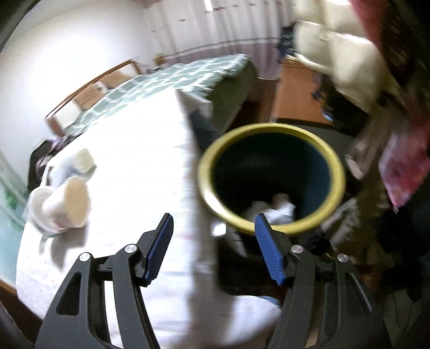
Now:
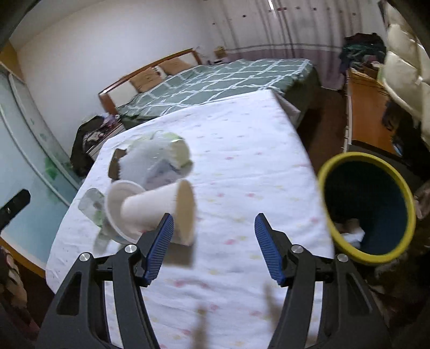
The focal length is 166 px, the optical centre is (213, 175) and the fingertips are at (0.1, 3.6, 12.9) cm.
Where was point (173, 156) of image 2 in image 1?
[79, 162]
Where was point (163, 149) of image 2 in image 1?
[72, 158]
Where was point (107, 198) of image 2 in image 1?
[31, 204]
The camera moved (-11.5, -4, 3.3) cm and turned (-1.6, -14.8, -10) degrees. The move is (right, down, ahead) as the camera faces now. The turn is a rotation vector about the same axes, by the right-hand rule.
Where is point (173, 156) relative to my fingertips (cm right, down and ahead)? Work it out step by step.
Same point in image 1: (79, 162)
Lens distortion: too large to triangulate
Depth ≈ 25.9 cm
Right of the camera ≈ -6.5 cm
Down from the camera ≈ -3.1 cm
From the fingertips = (right, down, depth) - fingertips = (-6.5, -3.1, 25.9) - (0.1, 3.6, 12.9) = (-6.6, -6.7, 13.0) cm
Between the fingers? no
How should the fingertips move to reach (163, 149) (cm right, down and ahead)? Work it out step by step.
Same point in image 1: (72, 158)
Lens distortion: too large to triangulate
Depth ≈ 25.5 cm
Right of the camera ≈ -8.0 cm
Down from the camera ≈ -4.1 cm
From the fingertips = (right, down, depth) - fingertips = (-8.0, -4.1, 25.5) - (0.1, 3.6, 12.9) = (-8.1, -7.7, 12.6) cm
Between the fingers? no
